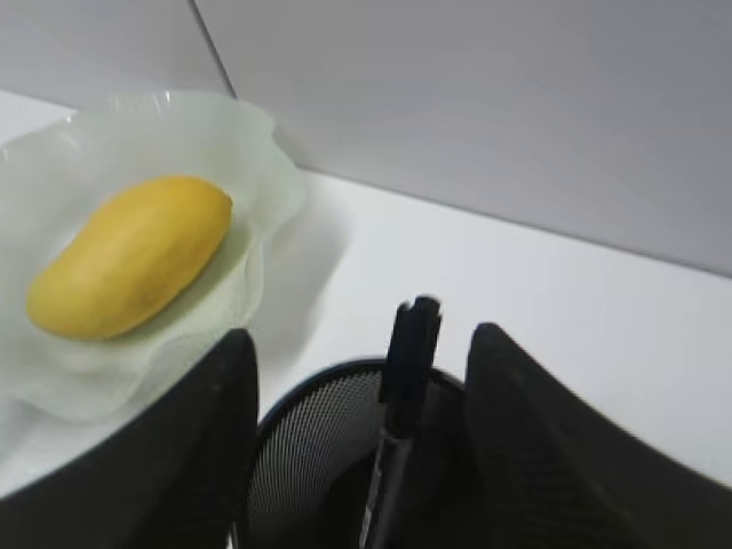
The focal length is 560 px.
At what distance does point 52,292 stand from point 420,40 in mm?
206

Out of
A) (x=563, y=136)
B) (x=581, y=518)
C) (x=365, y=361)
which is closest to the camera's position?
(x=581, y=518)

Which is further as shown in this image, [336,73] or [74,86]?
[74,86]

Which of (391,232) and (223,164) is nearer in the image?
(391,232)

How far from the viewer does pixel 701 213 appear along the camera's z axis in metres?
0.25

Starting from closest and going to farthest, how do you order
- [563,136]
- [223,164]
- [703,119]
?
[703,119], [563,136], [223,164]

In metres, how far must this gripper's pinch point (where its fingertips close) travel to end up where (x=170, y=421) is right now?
0.05

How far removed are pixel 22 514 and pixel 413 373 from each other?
0.265ft

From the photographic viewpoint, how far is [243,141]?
33.2cm

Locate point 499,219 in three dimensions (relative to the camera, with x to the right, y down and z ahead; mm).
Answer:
(73, -19, 311)

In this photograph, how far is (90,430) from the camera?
27.8 centimetres

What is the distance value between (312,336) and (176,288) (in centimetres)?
7.6

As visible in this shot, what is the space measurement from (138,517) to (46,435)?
0.865ft

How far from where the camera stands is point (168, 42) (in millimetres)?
325

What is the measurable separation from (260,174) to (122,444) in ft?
0.85

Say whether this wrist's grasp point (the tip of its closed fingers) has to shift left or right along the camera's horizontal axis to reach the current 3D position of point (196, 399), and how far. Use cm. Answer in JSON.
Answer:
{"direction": "left", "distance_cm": 2.6}

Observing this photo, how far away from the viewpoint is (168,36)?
1.050 ft

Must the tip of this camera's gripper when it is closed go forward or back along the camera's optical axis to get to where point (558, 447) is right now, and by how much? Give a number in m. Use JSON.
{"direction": "back", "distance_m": 0.046}

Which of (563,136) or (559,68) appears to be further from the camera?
(563,136)

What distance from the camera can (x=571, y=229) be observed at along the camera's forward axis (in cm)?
29.2

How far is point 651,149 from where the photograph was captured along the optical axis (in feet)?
0.76

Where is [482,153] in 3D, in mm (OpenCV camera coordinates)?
(56, -49, 277)

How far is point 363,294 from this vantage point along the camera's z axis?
0.30 meters

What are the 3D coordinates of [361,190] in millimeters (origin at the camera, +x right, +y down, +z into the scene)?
(-4, -38, 339)

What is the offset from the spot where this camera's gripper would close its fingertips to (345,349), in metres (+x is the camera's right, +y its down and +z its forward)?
(-0.010, 0.023, 0.159)

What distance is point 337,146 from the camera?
0.33m

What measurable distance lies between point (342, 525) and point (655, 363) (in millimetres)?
153
